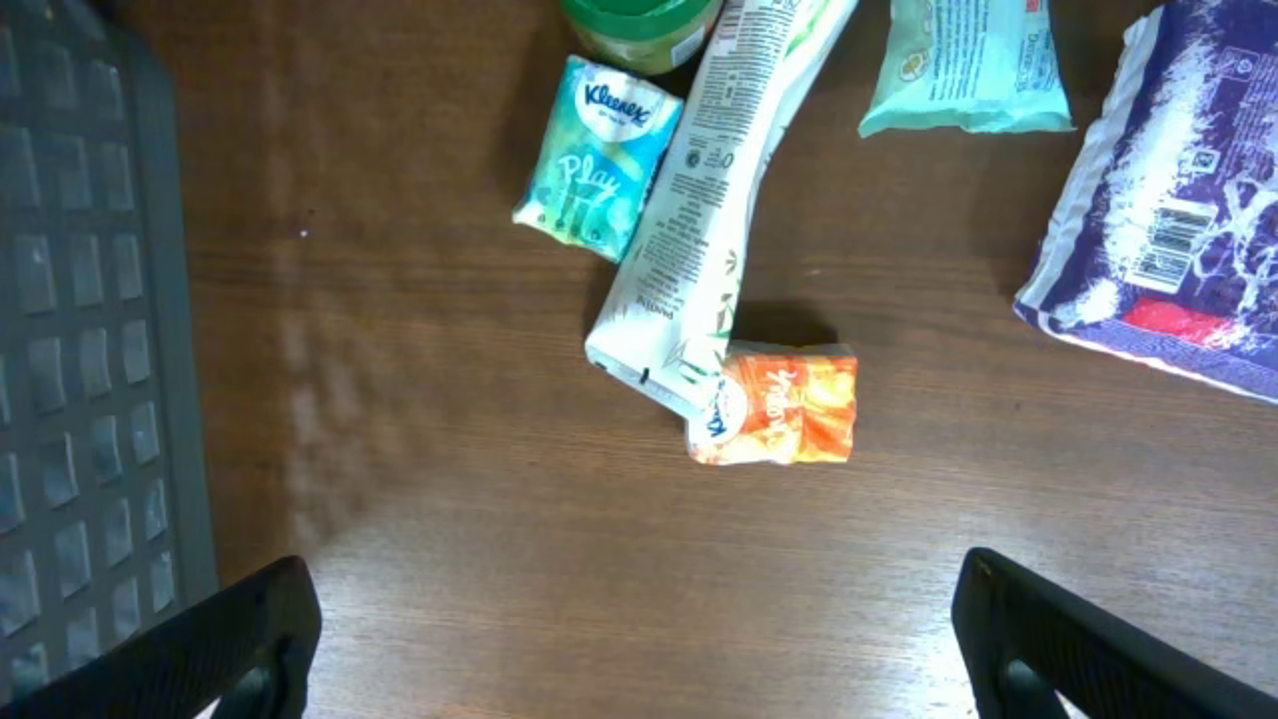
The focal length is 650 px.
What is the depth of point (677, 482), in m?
0.33
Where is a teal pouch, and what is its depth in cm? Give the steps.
Location: (969, 76)
Edges: (883, 68), (1055, 63)
Size in the image = sqrt((1055 - 883)^2 + (68 - 63)^2) = 172 px
True size: about 6.2 cm
Depth = focal length * true size / size in the image = 650 * 6.2 / 172 = 23.4 cm
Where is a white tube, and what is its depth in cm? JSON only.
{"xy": [663, 326], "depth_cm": 27.8}
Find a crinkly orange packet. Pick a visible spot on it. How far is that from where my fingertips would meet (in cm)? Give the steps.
Where the fingertips would meet: at (635, 590), depth: about 9.5 cm
Crinkly orange packet: at (779, 420), depth: about 29.4 cm
Ahead = object depth - fingertip depth = 29.4 - 9.5 = 19.9 cm
Right of the fingertips: about 6.3 cm
Down from the fingertips: about -0.7 cm
Straight-line distance = sqrt(ahead^2 + right^2 + down^2) = sqrt(19.9^2 + 6.3^2 + (-0.7)^2) = 20.9 cm
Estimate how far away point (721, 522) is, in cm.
33.2
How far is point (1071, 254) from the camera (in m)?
0.26
